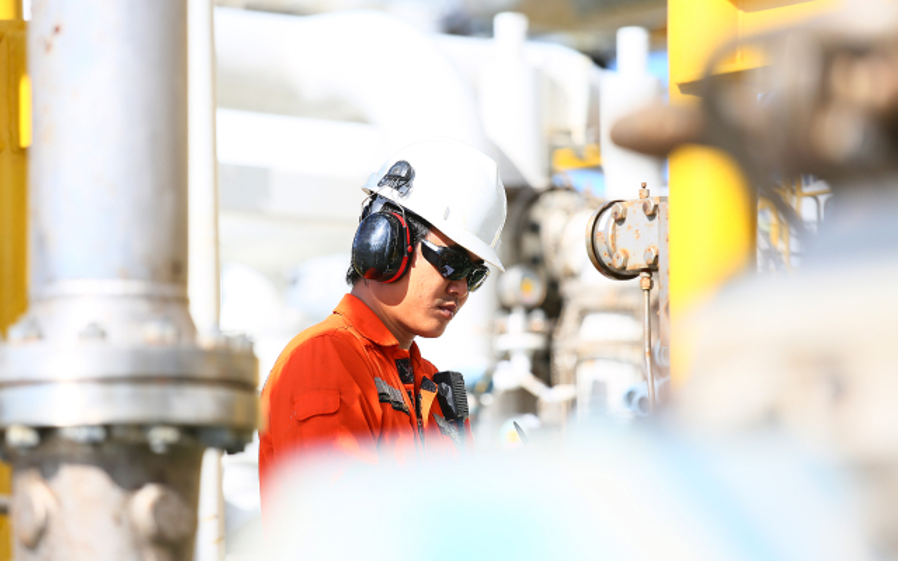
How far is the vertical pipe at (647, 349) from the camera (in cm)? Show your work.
Edges: (647, 270), (649, 411)
Physical size ≈ 40.0 cm
Size in the image = √((649 − 647)² + (411 − 270)²) = 141 px
Focal length ≈ 2090 px
Depth = focal length × physical size ÷ size in the image = 2090 × 40.0 ÷ 141 = 592.9 cm
